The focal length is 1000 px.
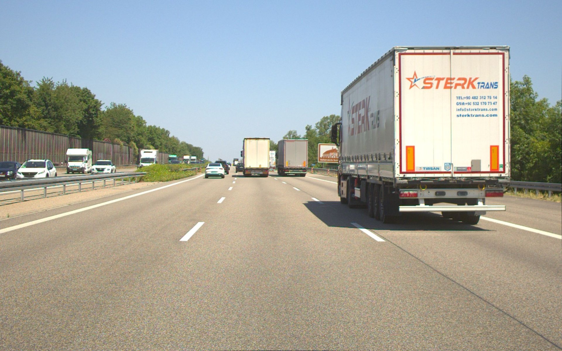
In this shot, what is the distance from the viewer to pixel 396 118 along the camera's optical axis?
23.2 metres

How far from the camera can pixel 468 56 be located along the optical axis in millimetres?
20907

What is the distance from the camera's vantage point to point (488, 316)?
996cm

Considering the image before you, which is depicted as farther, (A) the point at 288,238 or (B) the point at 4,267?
(A) the point at 288,238

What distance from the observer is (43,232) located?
20.7 metres

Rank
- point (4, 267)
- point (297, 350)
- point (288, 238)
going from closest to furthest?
1. point (297, 350)
2. point (4, 267)
3. point (288, 238)

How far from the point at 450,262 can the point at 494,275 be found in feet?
5.42

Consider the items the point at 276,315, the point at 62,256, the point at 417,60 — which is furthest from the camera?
the point at 417,60

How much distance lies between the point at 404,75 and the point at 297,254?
22.4 ft

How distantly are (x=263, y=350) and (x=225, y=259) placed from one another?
7592 mm

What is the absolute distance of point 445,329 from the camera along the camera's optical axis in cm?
916

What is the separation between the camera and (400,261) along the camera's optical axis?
15373 millimetres

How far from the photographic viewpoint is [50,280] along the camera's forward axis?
12.5 metres

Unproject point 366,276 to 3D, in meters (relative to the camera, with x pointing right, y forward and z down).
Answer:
(1.18, 13.46, 1.39)

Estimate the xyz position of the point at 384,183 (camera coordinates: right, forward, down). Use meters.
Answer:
(2.75, 26.09, 0.31)

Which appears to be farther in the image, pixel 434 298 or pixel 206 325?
pixel 434 298

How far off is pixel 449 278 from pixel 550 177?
42.3 meters

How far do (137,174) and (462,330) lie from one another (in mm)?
56414

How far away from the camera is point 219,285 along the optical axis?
12.2 m

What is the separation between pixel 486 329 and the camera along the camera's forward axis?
9157mm

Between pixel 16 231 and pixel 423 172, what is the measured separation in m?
8.64

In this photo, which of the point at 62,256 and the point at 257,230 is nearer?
the point at 62,256

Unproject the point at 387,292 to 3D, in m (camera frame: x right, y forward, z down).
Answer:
(1.24, 11.57, 1.39)
